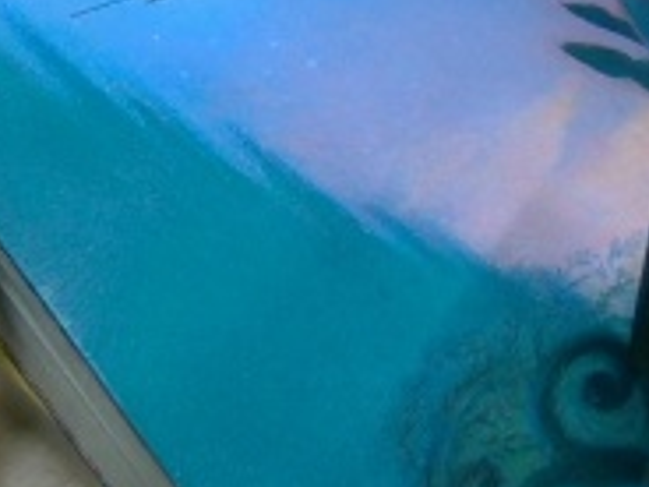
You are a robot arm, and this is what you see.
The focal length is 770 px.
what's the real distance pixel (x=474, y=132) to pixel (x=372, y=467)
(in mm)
About 49 millimeters, straight-line.
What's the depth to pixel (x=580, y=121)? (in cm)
11.4 centimeters.
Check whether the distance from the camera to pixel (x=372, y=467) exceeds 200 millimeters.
no
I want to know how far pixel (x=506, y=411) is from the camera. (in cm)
Close to 8.8 centimeters.
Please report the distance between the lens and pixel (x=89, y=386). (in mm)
77 millimeters from the camera.
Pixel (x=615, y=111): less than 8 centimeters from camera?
no
